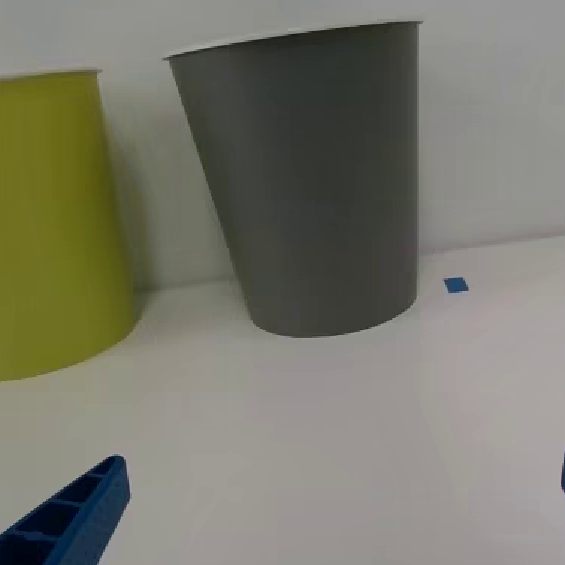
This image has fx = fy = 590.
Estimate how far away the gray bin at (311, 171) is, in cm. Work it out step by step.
Actual size ≈ 22.5 cm
Edges: (293, 33), (333, 333)
Size in the image = sqrt((333 - 293)^2 + (333 - 33)^2) = 303 px
Distance from the camera = focal length * actual size / size in the image = 590 * 22.5 / 303 = 43.8 cm
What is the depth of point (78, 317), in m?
0.485
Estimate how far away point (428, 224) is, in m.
0.644
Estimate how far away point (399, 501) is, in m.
0.291
